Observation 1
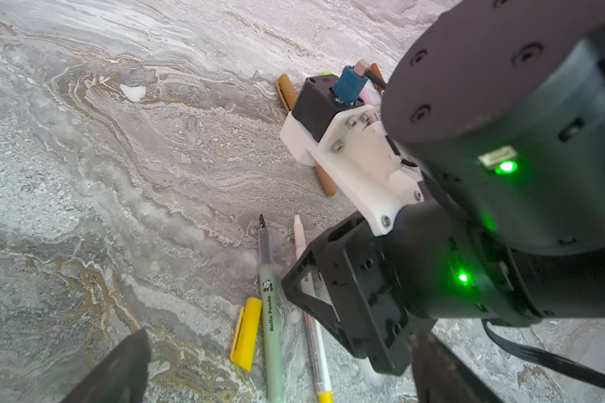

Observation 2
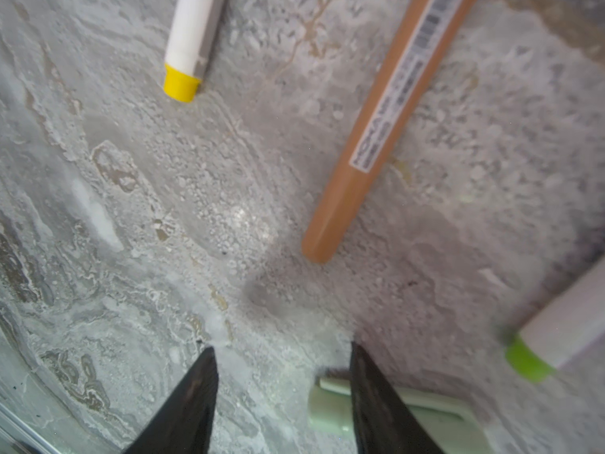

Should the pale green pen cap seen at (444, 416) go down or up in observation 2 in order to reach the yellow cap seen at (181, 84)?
up

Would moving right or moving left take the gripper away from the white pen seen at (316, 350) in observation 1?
left

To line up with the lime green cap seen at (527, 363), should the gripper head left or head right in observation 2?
right

